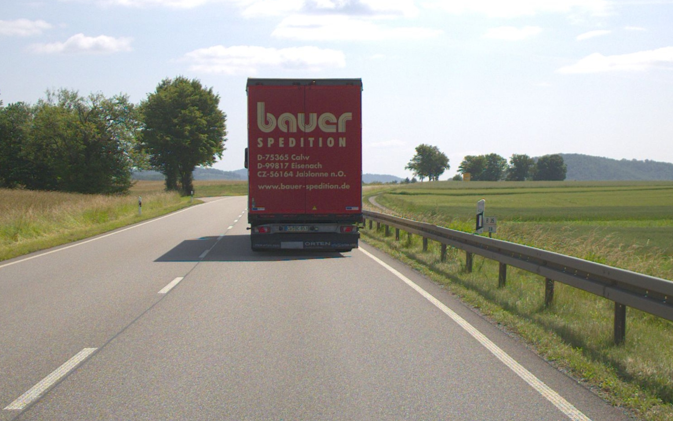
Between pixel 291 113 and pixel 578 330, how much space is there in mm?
18779

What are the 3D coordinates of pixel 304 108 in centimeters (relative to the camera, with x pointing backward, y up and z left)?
(-3386, 220, 70)

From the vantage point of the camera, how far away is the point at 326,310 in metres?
19.5

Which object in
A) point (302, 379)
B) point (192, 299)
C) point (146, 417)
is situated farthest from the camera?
point (192, 299)

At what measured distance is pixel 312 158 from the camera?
111ft

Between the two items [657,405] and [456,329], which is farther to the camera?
[456,329]

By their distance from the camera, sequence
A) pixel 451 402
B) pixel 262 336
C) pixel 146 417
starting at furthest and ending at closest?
pixel 262 336, pixel 451 402, pixel 146 417

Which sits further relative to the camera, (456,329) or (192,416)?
(456,329)

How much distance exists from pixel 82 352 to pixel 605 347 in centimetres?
486

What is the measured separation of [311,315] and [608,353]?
5.40 meters

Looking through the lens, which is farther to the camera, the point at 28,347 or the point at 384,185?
the point at 384,185

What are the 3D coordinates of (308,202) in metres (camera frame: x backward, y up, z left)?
(-33.88, 0.18, 0.62)

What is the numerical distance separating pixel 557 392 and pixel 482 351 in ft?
9.81

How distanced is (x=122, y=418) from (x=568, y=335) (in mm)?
6395

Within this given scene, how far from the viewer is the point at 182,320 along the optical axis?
1806cm

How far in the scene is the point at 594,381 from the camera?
1237cm

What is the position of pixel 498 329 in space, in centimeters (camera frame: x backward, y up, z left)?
(-1712, -130, -178)

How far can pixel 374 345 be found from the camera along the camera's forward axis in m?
15.3

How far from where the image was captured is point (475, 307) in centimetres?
2026

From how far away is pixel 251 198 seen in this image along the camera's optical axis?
33865mm

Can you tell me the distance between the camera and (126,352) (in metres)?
14.5

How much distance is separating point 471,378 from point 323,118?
21.5m

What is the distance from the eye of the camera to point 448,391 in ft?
39.2
